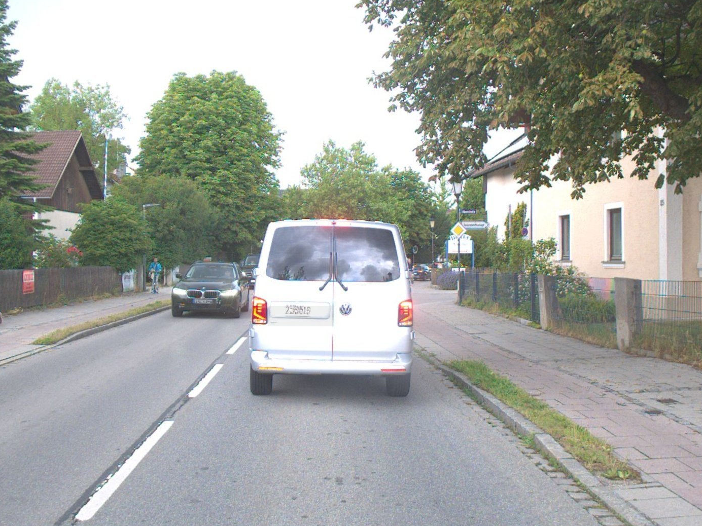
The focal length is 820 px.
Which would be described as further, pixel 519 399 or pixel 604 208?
pixel 604 208

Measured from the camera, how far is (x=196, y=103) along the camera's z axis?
5750 cm

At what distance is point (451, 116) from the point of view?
484 inches

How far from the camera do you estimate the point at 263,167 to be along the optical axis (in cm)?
5978

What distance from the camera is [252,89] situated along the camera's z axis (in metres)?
61.0

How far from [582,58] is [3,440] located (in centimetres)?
834

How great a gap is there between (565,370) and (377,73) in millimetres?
5318

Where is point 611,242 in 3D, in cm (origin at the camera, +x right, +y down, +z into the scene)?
(722, -55, 2294)

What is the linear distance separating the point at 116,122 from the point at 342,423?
5037 centimetres

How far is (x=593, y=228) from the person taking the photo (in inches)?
941

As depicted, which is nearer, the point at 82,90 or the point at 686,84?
the point at 686,84

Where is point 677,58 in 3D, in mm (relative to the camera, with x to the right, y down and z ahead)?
(5254, -3137, 13362)

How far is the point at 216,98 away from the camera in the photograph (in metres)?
57.6

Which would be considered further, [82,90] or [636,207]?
[82,90]

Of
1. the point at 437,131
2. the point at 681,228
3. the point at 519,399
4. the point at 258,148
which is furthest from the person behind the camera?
the point at 258,148

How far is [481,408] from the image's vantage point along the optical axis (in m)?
8.81

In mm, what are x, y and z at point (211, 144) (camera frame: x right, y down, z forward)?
(-9559, -7731, 55886)

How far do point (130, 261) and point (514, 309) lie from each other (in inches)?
684

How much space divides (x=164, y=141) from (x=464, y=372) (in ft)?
161

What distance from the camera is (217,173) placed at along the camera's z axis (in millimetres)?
56658

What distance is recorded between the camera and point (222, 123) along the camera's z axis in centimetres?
5696

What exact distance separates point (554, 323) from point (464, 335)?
196cm

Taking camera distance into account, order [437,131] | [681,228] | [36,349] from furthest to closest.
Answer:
[681,228] → [36,349] → [437,131]
